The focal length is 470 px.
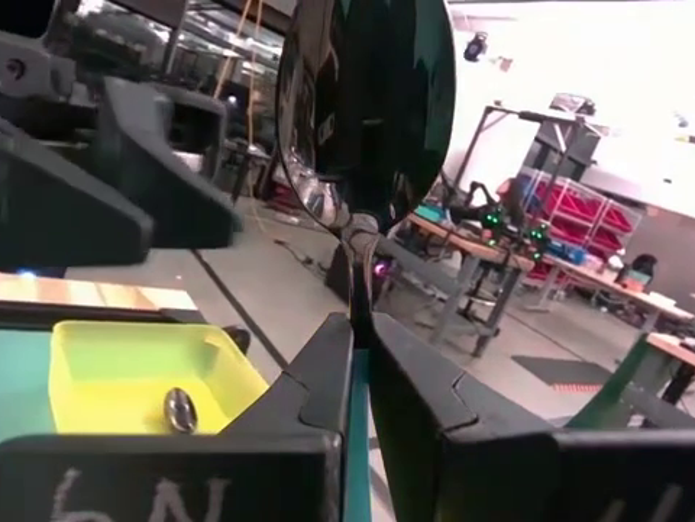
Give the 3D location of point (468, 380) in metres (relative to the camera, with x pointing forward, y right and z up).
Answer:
(0.075, 0.019, -0.019)

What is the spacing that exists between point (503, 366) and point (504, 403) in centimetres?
374.2

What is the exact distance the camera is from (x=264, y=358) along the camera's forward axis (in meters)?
2.382

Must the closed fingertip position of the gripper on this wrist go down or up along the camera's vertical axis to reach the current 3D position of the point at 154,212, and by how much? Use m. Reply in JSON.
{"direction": "up", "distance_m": 0.032}

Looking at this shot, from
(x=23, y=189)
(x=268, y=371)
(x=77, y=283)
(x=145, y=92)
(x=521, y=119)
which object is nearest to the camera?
(x=23, y=189)

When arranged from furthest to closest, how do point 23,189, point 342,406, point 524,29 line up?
point 524,29
point 23,189
point 342,406

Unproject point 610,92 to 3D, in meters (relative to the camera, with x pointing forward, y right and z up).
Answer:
(5.070, 2.775, 1.786)

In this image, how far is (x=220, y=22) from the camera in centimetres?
473.8

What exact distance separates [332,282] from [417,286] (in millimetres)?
727

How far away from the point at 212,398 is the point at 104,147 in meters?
0.437

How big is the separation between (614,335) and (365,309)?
6.615 meters

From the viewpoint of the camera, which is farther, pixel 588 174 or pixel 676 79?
pixel 588 174

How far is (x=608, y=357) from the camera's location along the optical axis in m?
4.834

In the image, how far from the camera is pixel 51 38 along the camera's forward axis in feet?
0.551

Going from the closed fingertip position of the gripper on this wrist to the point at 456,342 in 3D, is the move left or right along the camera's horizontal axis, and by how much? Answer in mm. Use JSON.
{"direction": "right", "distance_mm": 823}

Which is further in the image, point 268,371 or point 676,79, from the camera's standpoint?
point 676,79

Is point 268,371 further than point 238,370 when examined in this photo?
Yes

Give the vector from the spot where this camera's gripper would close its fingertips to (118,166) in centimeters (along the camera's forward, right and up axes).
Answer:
(3.6, -7.8, 4.8)

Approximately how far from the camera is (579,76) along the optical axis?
5.169m

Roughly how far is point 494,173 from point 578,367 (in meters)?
1.941

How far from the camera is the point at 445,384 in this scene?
7.3cm

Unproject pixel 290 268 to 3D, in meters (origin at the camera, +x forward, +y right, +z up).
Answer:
(3.944, -0.487, -0.066)

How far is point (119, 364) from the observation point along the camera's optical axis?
494mm

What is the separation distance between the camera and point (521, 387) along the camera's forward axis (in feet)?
10.750

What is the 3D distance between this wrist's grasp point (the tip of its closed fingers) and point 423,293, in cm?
391.2

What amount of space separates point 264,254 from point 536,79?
145.02 inches

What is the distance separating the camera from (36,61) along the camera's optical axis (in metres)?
0.154
